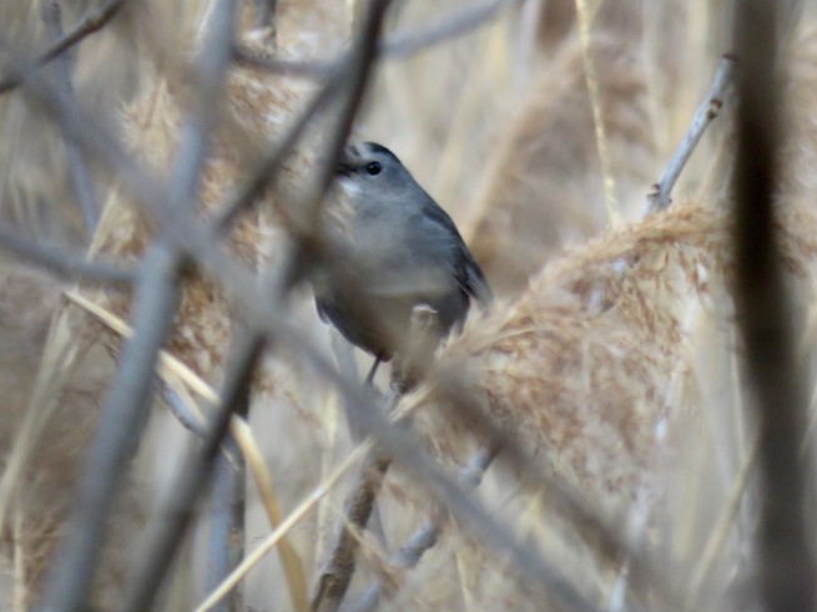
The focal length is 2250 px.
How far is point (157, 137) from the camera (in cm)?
112.7
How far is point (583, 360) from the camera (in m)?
1.058
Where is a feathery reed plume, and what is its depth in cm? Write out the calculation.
Pixel: (564, 162)
Endpoints: (492, 282), (633, 45)
Span in pixels = sqrt((633 - 492)**2 + (282 - 45)**2) = 276 px
True span ~ 19.4 cm
Depth = focal length * true span / span in pixels = 2250 * 19.4 / 276 = 158.2 cm
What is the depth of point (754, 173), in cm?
72.0
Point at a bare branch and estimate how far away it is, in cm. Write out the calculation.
Pixel: (692, 136)
Endpoints: (650, 212), (732, 57)
Span in pixels = sqrt((732 - 650)**2 + (212 - 57)**2) = 175 px
True span ~ 9.1 cm
Depth = focal length * true span / span in pixels = 2250 * 9.1 / 175 = 117.0 cm
